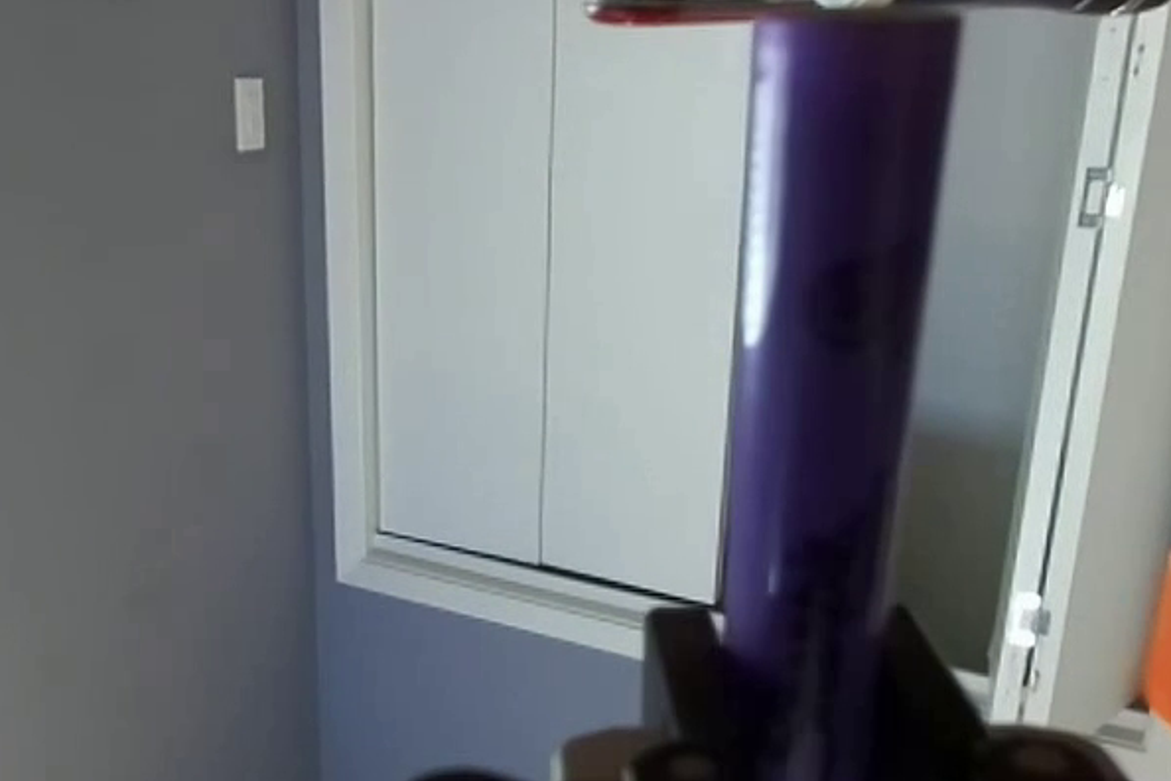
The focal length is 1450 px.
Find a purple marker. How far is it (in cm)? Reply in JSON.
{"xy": [856, 75], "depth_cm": 11.7}
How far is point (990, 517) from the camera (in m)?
2.29
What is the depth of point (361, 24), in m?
2.48
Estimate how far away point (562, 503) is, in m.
2.58
